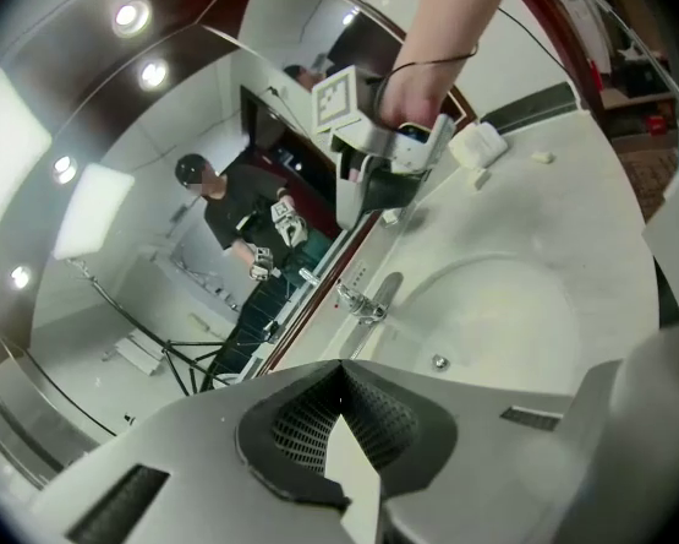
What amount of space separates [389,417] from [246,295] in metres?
2.58

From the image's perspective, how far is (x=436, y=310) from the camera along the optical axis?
1.392ft

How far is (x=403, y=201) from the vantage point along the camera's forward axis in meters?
0.23

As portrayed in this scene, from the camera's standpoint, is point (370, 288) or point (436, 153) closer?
point (436, 153)

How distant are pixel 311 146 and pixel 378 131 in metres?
1.20

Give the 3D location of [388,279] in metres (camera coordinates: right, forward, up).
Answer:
(0.138, 0.509, -0.023)

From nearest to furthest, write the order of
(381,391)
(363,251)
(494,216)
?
(381,391)
(494,216)
(363,251)

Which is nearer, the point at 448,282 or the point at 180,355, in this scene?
the point at 448,282

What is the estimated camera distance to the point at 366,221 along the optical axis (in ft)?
1.79

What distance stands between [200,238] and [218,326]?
118.0 cm

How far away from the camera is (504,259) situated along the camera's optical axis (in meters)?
0.28

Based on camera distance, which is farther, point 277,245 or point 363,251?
point 277,245

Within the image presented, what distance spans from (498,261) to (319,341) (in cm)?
47.7

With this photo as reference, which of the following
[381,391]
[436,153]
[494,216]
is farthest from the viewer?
[494,216]

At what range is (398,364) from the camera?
0.41 metres

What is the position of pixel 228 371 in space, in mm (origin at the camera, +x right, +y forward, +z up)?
(-1159, 1630, -1053)

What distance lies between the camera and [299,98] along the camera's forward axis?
746mm

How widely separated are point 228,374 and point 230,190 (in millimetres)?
1519

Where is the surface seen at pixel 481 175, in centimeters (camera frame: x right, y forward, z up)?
(39.6, 40.1, 26.5)

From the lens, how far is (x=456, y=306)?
0.40 metres

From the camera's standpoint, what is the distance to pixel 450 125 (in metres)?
0.13

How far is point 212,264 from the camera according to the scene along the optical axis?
2.07 m

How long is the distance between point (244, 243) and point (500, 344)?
121.3 cm
